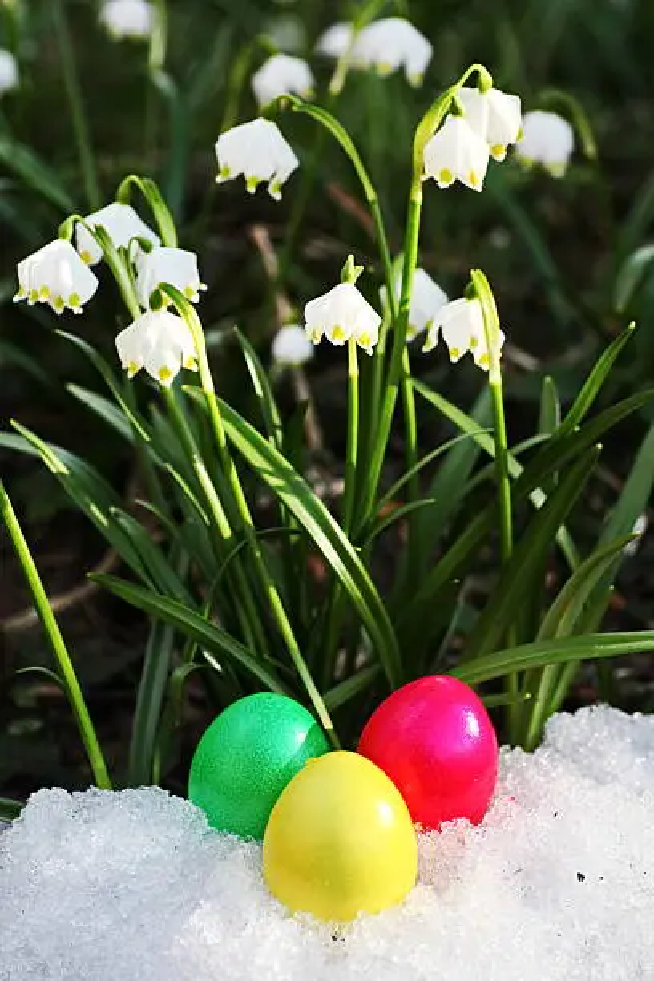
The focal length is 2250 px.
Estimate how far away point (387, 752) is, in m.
0.695
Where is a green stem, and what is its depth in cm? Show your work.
Position in the image: (499, 465)
Endpoints: (480, 270), (515, 738)
Size in pixels = sqrt((515 - 480)**2 + (738 - 270)**2) = 469 px
Real size ~ 14.3 cm
Distance from the camera = focal length * real size / size in pixels = 2250 * 14.3 / 469 = 68.6 cm
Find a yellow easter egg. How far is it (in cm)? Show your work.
Position in the image: (340, 840)
Endpoints: (335, 919), (345, 752)
Size in pixels = sqrt((345 - 335)**2 + (919 - 752)**2) = 167 px
Real size ~ 4.9 cm
Distance from the camera = focal length * real size / size in pixels = 2250 * 4.9 / 167 = 66.0 cm
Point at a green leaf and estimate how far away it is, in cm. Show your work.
Position in the image: (316, 532)
Endpoints: (191, 388), (399, 683)
Size in pixels = sqrt((399 - 191)**2 + (683 - 388)**2) = 361 px
Real size ~ 11.6 cm
Distance from the camera = focal length * real size / size in pixels = 2250 * 11.6 / 361 = 72.3 cm
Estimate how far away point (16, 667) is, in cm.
84.0
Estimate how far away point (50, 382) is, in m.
0.973
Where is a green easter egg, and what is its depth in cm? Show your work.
Position in the image: (252, 760)
Endpoints: (209, 821), (295, 702)
Size in pixels = sqrt((295 - 209)**2 + (821 - 702)**2) = 147 px
Real size ~ 4.5 cm
Distance from the camera = focal length * real size / size in pixels = 2250 * 4.5 / 147 = 68.9 cm
